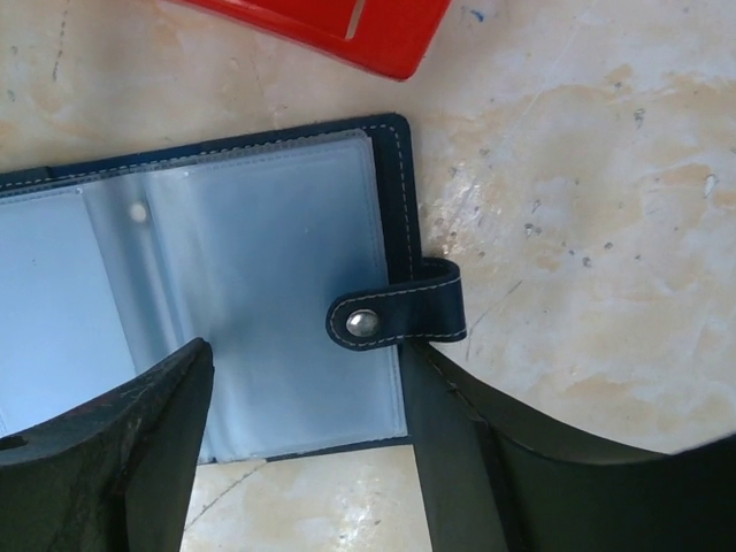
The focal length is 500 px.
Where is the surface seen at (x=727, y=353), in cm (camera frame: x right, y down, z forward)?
(11.4, 2.5, 16.8)

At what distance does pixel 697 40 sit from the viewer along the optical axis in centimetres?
14.0

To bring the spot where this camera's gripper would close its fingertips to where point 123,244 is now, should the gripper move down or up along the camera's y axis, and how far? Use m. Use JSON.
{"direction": "up", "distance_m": 0.031}

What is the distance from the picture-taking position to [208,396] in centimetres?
14.2

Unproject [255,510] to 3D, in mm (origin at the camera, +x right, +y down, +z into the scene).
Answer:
(-41, 84, 175)

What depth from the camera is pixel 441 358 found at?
0.410 ft

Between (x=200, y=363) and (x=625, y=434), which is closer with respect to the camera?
(x=200, y=363)

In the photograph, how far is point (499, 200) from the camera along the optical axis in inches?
5.84

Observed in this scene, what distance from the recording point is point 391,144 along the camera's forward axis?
0.460 ft

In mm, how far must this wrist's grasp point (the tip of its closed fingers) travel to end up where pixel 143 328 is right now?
53

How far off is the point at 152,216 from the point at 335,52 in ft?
0.240

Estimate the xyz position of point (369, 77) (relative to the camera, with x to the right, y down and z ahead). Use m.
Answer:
(0.000, -0.054, 0.136)

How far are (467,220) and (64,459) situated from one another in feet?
0.390

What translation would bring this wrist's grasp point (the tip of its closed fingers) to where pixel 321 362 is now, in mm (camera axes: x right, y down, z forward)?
(3, 6, 10)

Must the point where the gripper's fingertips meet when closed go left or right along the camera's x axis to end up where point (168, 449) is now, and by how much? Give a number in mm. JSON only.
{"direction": "left", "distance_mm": 24}

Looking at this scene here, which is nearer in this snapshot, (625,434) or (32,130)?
(32,130)

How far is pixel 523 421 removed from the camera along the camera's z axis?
86mm

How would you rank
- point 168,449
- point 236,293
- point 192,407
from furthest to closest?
point 236,293
point 192,407
point 168,449

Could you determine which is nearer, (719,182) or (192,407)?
(192,407)

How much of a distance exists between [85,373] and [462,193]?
0.427 feet

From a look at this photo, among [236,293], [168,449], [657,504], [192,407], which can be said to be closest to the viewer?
[657,504]

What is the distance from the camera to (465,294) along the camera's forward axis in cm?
15.6

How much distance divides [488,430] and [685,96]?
11.8cm

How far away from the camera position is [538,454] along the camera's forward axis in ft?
0.214

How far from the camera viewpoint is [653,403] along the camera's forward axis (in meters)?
0.172

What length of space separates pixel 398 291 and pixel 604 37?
0.087 m

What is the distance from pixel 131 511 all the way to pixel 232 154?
94 mm
